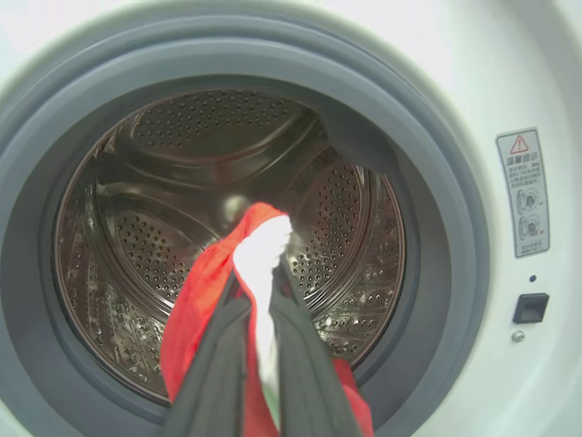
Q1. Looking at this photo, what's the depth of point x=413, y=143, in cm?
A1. 17.1 centimetres or so.

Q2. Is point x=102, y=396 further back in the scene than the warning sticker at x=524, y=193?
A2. yes

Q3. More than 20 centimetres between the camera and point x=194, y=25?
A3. no

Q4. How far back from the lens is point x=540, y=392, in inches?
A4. Estimated at 8.8 inches.

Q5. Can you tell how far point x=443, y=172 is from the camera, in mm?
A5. I'd say 174 millimetres.

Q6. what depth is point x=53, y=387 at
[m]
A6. It's 0.191 metres away.

